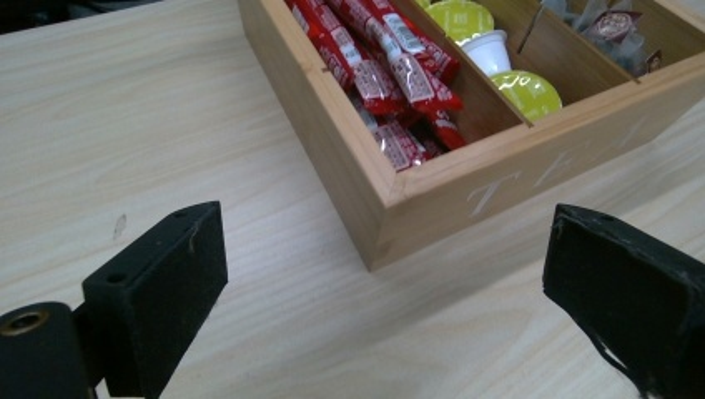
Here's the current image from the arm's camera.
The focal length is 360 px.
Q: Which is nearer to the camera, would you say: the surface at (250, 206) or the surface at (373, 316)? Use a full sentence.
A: Comparing the surface at (250, 206) and the surface at (373, 316), the smaller distance from the camera belongs to the surface at (373, 316).
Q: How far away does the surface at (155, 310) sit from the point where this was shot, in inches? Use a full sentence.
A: Along the camera's viewing axis, the surface at (155, 310) is 2.6 inches out.
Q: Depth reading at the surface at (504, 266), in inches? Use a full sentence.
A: Looking through the camera, the surface at (504, 266) is about 8.1 inches away.
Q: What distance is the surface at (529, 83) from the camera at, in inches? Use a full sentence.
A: The distance between the lens and the surface at (529, 83) is 8.2 inches.
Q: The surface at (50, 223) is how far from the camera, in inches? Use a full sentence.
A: The distance from the camera to the surface at (50, 223) is 8.3 inches.
